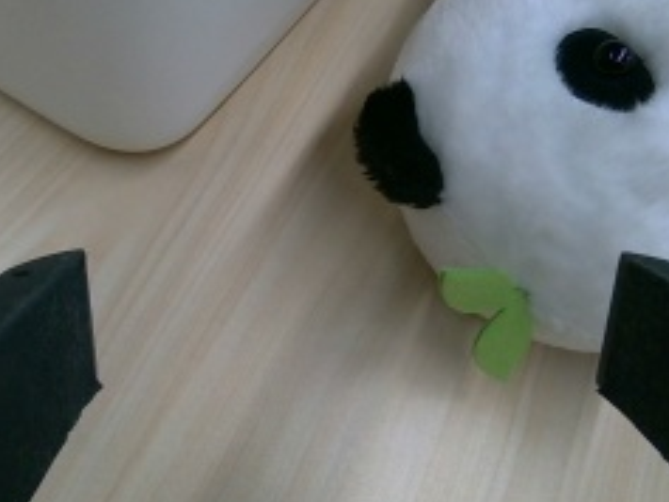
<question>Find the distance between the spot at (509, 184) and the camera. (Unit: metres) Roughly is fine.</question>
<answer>0.17 m</answer>
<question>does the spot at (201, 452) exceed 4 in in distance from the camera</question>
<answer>yes</answer>
